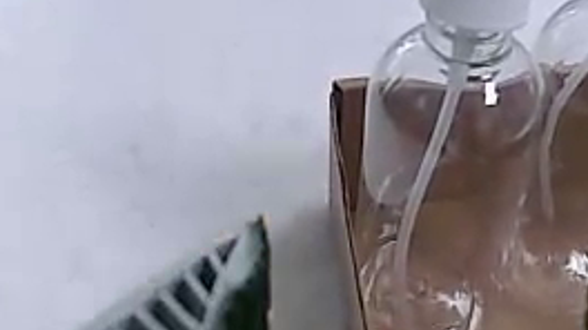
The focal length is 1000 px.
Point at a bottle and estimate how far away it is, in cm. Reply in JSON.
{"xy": [455, 90], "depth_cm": 22.1}
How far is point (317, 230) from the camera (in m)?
0.32
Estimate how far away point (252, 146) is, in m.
0.35
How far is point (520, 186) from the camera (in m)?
0.25
